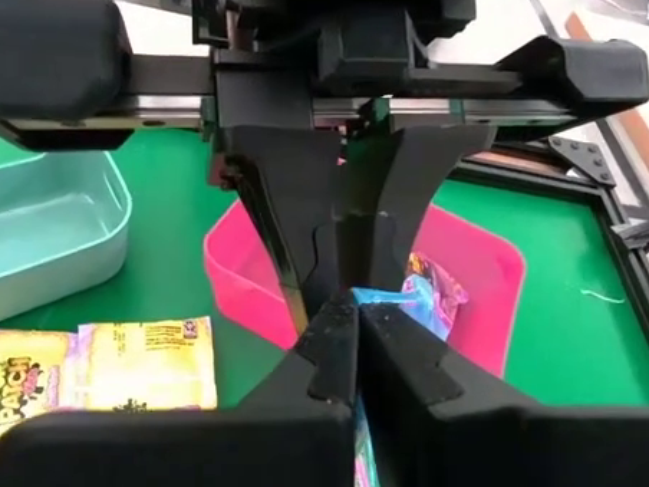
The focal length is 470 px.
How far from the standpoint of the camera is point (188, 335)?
30.0 cm

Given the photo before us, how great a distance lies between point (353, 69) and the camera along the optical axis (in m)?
0.114

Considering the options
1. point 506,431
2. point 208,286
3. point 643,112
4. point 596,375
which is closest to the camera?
point 506,431

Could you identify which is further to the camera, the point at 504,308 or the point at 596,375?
the point at 596,375

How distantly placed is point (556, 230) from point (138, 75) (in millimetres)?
427

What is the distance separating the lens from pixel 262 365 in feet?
1.007

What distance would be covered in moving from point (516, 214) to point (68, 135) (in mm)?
407

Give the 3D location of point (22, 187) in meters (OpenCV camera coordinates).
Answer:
(-0.217, -0.040, 0.325)

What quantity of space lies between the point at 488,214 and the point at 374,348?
391 millimetres

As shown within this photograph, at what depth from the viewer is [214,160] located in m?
0.121

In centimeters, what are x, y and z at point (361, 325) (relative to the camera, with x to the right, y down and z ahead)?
(0.7, 1.5, 8.8)

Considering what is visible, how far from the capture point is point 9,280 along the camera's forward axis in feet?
0.818

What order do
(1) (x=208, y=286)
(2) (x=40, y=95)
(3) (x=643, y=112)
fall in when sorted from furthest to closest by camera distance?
1. (3) (x=643, y=112)
2. (1) (x=208, y=286)
3. (2) (x=40, y=95)

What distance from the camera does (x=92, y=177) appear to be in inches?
13.26

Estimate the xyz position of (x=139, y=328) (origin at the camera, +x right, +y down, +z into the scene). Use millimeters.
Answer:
(-117, 54, 293)

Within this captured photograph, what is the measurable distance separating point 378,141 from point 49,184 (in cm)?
29.7

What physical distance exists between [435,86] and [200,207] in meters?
0.272

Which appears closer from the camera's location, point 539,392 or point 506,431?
point 506,431

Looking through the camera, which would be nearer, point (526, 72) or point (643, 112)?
point (526, 72)

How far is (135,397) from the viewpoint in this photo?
0.268 meters

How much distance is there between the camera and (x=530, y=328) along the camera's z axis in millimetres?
376

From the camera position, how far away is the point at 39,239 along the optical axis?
320 mm

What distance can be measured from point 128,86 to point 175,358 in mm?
206
